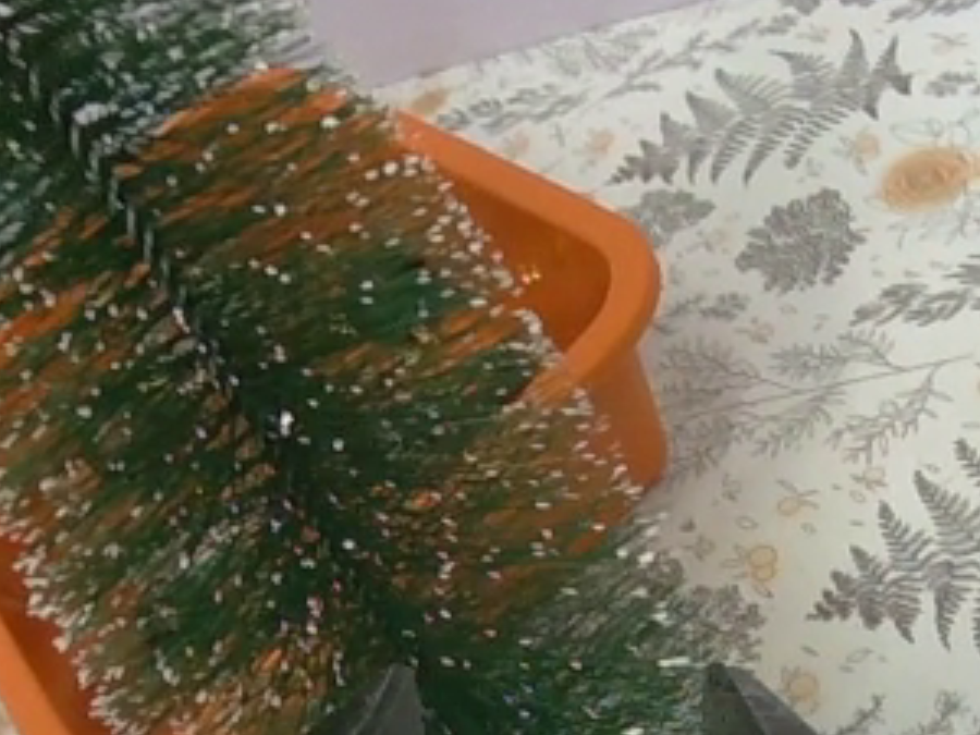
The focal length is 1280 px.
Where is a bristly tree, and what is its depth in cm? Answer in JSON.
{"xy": [276, 442], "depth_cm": 23.2}
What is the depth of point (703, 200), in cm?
62.2
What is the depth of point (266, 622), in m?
0.23
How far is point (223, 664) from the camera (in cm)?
23.2
